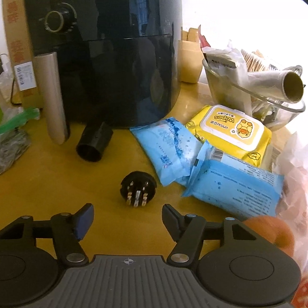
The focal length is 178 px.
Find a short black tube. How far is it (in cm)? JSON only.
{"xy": [94, 145], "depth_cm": 23.0}
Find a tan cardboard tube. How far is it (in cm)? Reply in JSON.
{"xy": [54, 98], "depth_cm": 19.7}
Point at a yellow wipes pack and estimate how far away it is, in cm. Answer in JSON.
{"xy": [232, 128], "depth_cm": 22.4}
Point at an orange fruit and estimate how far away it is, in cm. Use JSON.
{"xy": [272, 231], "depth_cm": 10.5}
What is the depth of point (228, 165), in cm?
18.2
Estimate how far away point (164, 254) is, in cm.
16.5
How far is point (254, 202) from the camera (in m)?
0.157
